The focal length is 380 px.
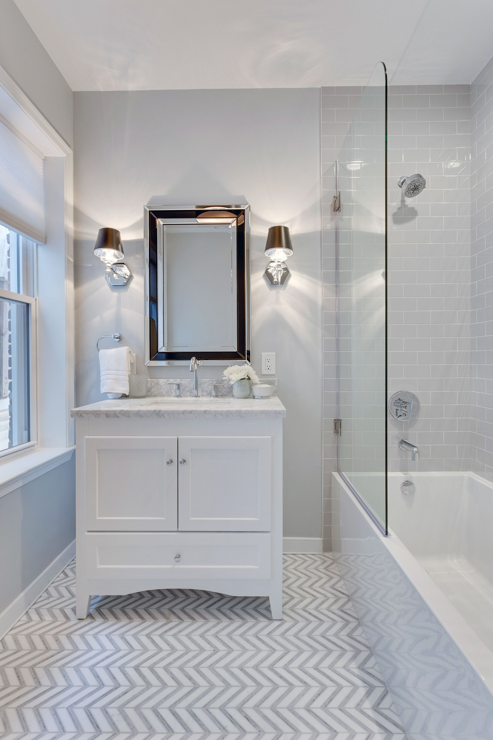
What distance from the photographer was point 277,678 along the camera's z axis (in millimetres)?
1260

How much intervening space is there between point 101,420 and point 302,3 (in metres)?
1.89

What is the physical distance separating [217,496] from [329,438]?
81 centimetres

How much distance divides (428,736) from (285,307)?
171cm

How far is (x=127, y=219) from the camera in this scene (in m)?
2.10

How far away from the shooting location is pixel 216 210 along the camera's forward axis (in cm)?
205

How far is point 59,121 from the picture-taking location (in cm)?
193

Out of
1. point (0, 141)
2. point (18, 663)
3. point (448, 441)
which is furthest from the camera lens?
point (448, 441)

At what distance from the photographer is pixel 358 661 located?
133 cm

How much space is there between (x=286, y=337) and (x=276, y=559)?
1.10 meters

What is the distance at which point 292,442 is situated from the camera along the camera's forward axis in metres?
2.10

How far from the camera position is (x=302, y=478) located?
2.09 metres

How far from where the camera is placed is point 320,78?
6.51ft

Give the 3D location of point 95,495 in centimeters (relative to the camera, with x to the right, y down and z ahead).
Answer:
(-62, 51, 154)

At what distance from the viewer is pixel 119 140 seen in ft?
6.82

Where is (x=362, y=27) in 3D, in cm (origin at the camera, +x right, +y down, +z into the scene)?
(51, -152, 168)

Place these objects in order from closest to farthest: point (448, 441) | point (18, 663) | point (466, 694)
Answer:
1. point (466, 694)
2. point (18, 663)
3. point (448, 441)

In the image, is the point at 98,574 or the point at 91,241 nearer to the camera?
the point at 98,574

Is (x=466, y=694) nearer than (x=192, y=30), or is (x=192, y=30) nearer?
(x=466, y=694)

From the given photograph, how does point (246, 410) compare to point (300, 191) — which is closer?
point (246, 410)

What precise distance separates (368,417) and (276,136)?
159 cm

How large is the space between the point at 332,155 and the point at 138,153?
41.7 inches

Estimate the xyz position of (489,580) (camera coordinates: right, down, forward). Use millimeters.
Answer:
(1018, 882, 1589)
